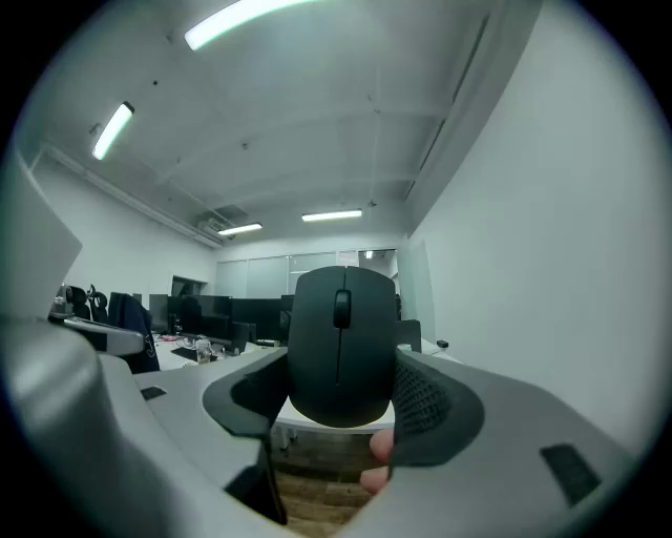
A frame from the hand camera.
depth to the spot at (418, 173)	10.3 feet
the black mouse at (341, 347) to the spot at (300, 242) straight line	15.2 feet
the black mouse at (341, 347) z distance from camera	0.3 feet
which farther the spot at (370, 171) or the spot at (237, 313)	the spot at (370, 171)
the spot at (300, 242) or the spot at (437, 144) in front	the spot at (437, 144)
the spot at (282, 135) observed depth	7.4 feet
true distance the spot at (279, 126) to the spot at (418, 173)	10.0 feet
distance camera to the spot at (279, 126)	6.8 feet
